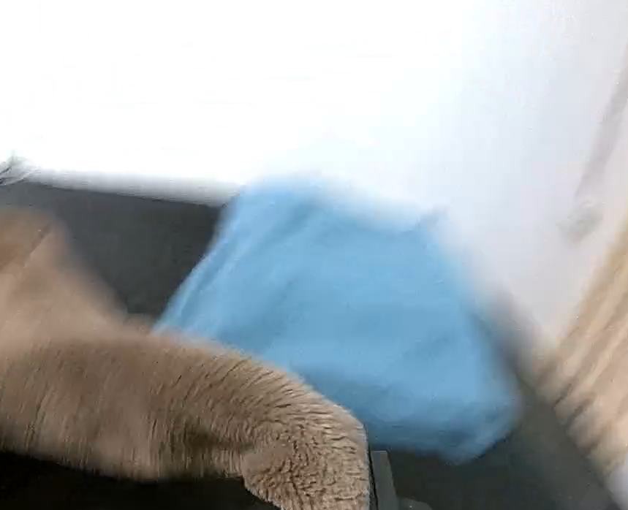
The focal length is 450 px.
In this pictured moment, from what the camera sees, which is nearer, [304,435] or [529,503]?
[304,435]

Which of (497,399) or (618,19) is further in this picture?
(618,19)

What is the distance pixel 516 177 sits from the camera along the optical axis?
3.125 ft

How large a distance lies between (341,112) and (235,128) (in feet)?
0.755

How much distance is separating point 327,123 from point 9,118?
83.2 centimetres

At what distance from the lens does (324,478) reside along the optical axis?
3.25 inches

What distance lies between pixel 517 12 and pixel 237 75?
613 mm

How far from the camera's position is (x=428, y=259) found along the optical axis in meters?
0.392

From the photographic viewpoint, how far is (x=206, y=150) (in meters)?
0.991

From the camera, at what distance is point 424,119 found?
92.7 centimetres

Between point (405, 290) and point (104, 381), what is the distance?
269 mm

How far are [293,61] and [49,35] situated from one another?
2.020 feet

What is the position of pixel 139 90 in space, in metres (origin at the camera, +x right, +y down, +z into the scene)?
(-0.397, -0.394, 0.937)

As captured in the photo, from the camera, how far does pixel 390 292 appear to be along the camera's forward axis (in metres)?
0.339

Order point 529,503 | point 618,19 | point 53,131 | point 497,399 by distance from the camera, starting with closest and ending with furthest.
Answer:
point 529,503, point 497,399, point 618,19, point 53,131

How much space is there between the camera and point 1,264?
267 millimetres

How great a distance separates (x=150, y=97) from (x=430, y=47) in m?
0.613

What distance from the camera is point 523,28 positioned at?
2.654 feet

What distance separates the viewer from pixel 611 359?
85.6cm

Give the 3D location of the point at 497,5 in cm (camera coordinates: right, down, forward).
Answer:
(36.9, -55.4, 79.8)

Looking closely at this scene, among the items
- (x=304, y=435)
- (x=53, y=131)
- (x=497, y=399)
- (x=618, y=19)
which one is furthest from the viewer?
(x=53, y=131)

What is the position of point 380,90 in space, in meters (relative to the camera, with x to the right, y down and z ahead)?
(0.134, -0.356, 0.910)

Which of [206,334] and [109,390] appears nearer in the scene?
[109,390]
